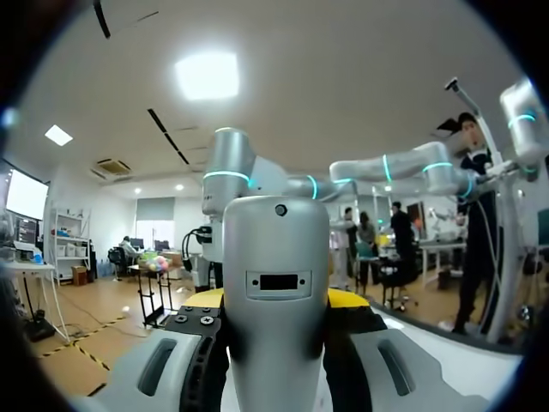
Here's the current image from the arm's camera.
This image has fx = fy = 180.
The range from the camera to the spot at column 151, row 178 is 348 centimetres.
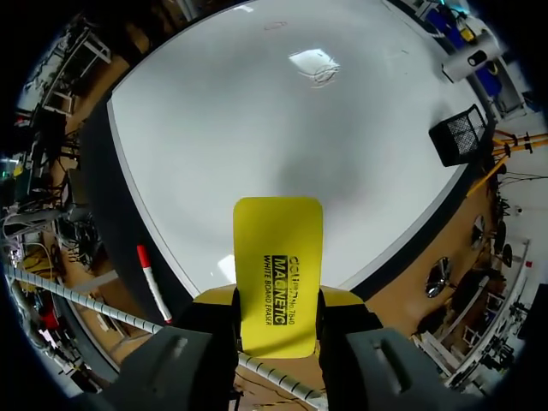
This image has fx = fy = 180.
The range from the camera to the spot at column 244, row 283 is 9 centimetres.
